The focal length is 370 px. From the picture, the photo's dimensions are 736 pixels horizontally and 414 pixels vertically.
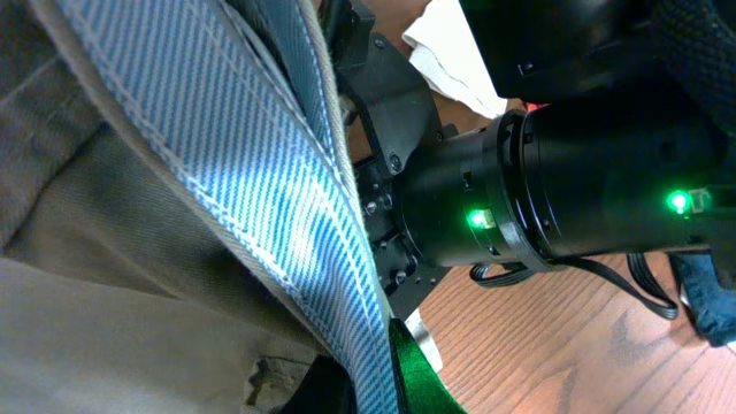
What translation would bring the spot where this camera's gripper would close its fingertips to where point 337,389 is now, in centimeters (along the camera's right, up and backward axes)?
(-0.5, 0.0, 2.6)

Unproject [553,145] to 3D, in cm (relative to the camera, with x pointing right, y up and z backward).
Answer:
(5.7, 1.9, -11.6)

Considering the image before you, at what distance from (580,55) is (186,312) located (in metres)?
0.218

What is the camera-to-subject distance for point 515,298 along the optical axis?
0.299 m

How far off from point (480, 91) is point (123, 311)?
1.021ft

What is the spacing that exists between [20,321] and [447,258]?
21.1cm

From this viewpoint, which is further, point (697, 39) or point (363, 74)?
point (363, 74)

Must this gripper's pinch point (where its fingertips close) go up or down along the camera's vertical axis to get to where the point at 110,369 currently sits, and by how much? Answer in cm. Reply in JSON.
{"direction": "down", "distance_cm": 5.1}

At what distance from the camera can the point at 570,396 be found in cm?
29.5

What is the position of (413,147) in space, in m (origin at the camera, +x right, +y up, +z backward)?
(0.019, 0.027, -0.168)

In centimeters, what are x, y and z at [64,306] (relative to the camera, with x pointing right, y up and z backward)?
(-15.8, -5.1, -19.0)

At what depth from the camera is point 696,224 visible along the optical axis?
9.7 cm

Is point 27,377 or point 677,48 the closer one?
point 677,48

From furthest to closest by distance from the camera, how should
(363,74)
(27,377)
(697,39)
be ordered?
(27,377) > (363,74) > (697,39)

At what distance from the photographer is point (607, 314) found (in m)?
0.327

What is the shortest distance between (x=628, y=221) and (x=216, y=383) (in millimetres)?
214

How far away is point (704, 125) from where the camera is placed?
91 millimetres

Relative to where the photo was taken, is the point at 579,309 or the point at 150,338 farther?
the point at 579,309

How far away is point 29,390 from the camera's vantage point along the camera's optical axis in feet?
0.596

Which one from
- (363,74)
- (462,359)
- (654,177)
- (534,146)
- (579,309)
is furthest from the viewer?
(579,309)

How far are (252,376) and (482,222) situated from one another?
0.538ft

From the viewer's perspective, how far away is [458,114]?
0.323 metres

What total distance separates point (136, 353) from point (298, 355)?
0.086 metres

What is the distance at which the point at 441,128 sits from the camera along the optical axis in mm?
185

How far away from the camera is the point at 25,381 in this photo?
0.182 meters

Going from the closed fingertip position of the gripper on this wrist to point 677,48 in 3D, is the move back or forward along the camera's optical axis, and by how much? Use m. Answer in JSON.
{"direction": "back", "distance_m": 0.017}

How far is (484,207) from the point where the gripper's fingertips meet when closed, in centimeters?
6.5
